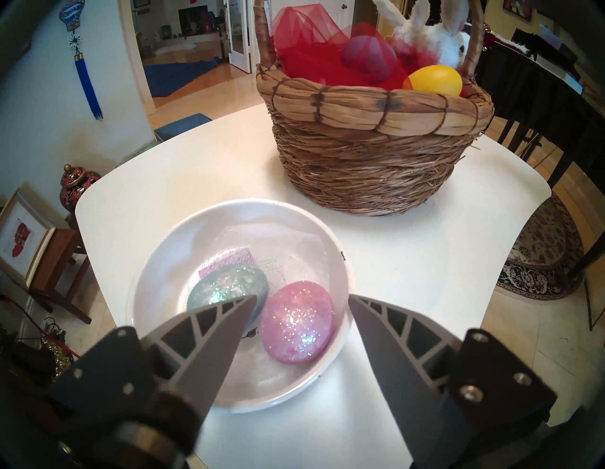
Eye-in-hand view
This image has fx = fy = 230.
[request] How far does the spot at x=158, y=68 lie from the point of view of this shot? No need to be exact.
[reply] 323 centimeters
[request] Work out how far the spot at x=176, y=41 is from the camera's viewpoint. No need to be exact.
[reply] 383 centimeters
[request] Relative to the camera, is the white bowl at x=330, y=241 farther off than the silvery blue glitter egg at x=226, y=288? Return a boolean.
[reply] True
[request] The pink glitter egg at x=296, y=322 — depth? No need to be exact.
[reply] 11 centimeters
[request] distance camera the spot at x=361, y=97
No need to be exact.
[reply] 14 centimeters
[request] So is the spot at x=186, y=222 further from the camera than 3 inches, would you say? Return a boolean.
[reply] True
